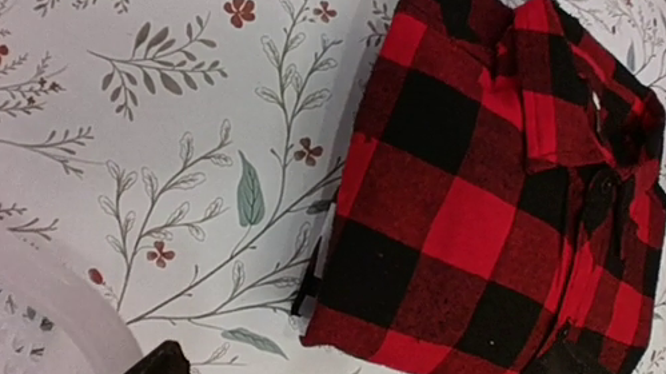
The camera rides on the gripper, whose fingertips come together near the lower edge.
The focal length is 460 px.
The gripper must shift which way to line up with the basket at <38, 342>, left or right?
Left.
